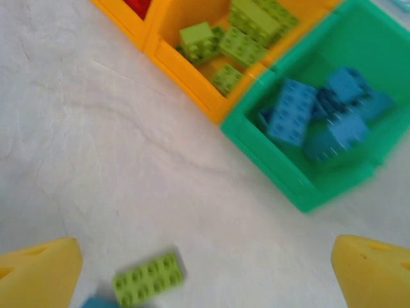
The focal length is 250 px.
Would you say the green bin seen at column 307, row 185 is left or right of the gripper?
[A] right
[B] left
A
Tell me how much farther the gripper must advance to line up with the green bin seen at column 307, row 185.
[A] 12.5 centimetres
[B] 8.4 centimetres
A
